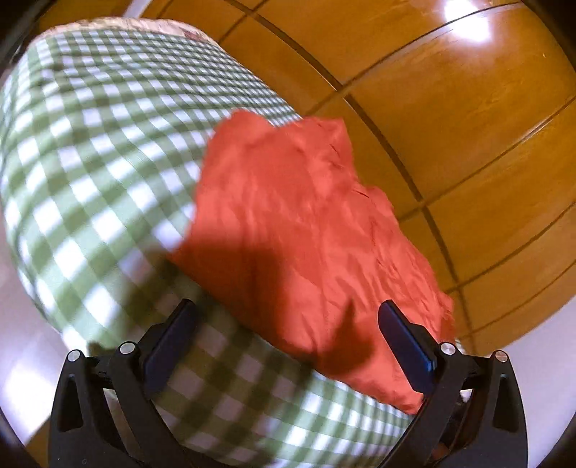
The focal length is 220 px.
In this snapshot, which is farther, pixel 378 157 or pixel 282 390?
pixel 378 157

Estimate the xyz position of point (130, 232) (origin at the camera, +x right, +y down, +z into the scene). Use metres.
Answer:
(-0.102, -0.005, 0.116)

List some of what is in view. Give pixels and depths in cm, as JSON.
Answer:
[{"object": "green-and-white checked sheet", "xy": [108, 151], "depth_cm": 11.6}]

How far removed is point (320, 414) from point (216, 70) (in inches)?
21.47

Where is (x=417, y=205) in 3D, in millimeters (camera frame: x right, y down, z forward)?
(369, -102, 564)

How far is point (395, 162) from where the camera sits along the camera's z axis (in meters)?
0.519

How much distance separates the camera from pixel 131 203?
0.404 ft

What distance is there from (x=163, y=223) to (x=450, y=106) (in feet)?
2.056

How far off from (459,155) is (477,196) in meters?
0.137

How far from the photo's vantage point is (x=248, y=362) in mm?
138

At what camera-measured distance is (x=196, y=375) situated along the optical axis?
0.108 m

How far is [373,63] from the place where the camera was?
14.96 inches

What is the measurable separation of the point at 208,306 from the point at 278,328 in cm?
5.1

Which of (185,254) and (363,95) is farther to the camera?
(363,95)

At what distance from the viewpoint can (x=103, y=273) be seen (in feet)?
0.306

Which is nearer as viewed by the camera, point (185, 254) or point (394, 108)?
point (185, 254)

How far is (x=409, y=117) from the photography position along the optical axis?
1.414ft

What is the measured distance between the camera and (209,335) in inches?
5.07
